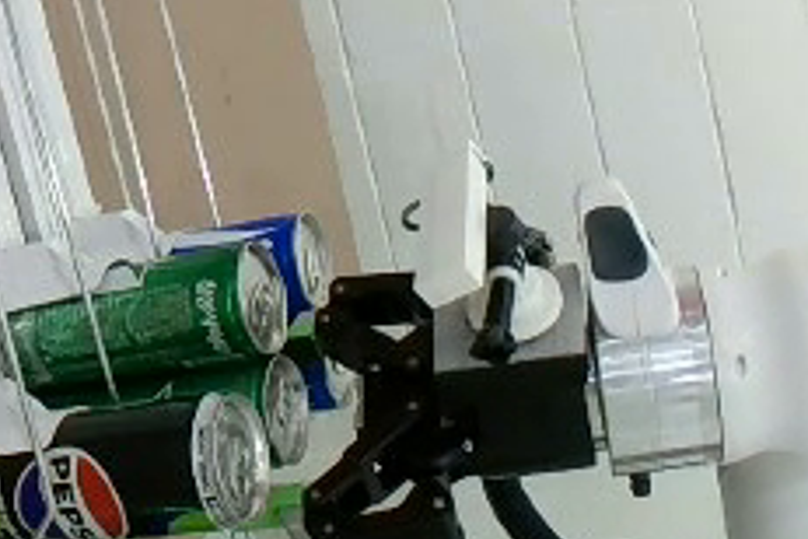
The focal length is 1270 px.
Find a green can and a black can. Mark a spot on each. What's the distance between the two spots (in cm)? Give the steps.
Green can: at (201, 309), depth: about 54.3 cm
Black can: at (155, 467), depth: about 48.9 cm
Offset across the image: about 6.5 cm
Depth offset = 54.3 - 48.9 = 5.4 cm
Straight-line distance = sqrt(offset across the image^2 + depth offset^2) = sqrt(6.5^2 + 5.4^2) = 8.5 cm
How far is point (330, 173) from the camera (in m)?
1.11
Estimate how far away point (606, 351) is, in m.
0.50
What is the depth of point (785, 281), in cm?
49.8
